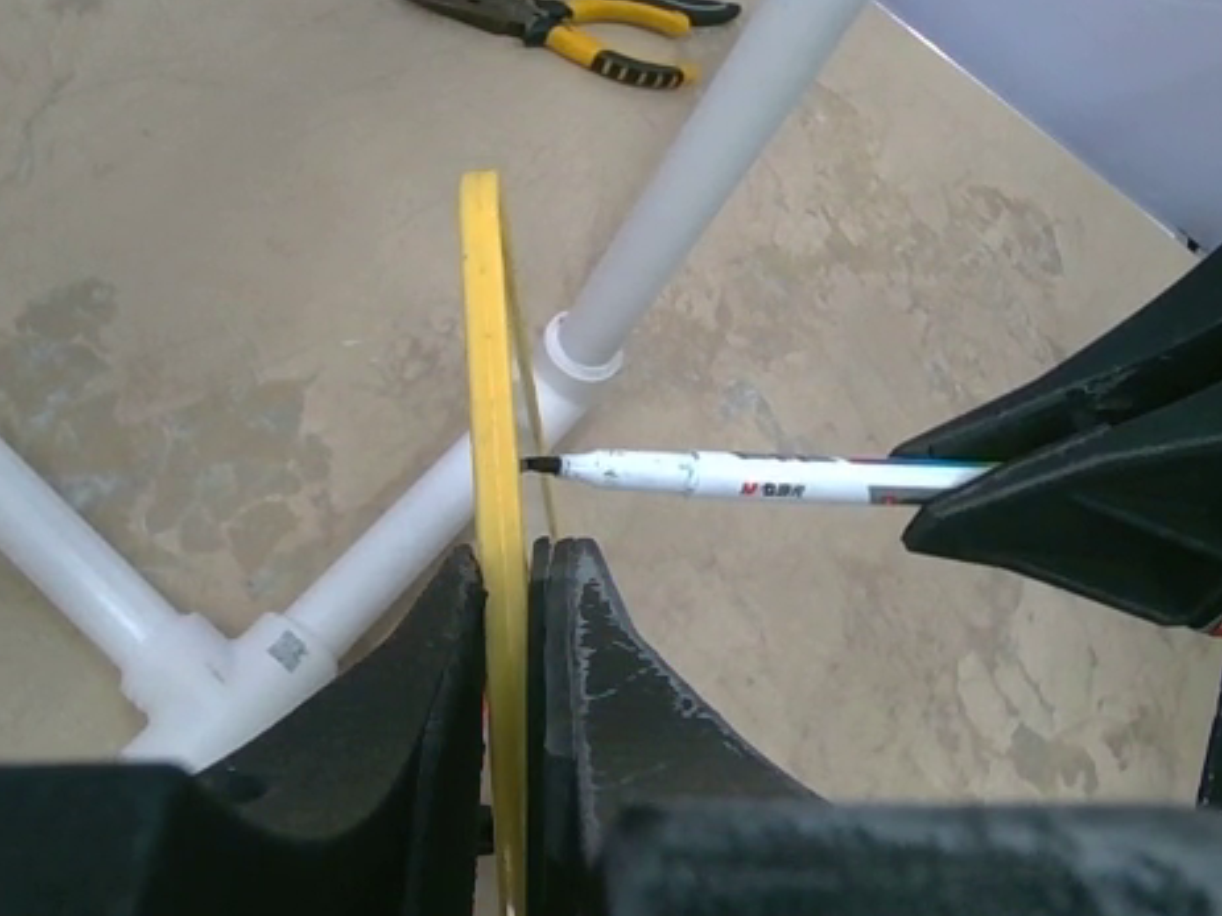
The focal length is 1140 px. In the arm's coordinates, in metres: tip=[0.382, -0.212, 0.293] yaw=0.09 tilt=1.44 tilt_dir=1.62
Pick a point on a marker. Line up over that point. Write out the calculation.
Marker: at (727, 476)
Going straight down, the gripper lands at: (285, 894)
Offset right in the picture: about 0.057 m
Offset up in the picture: about 0.051 m
Picture right, in the arm's axes = (cos(yaw), sin(yaw)) = (cos(0.09), sin(0.09)) = (0.996, 0.090)
Picture up, in the arm's axes = (-sin(yaw), cos(yaw)) = (-0.090, 0.996)
Move = offset right * picture right + offset up * picture up = 0.057 * (0.996, 0.090) + 0.051 * (-0.090, 0.996) = (0.052, 0.056) m
New position = tip + move = (0.382, -0.212) + (0.052, 0.056) = (0.434, -0.156) m
Length of the move = sqrt(0.052^2 + 0.056^2) = 0.076 m
Lined up to begin with (within 0.02 m)? 0.076 >= 0.02, so no
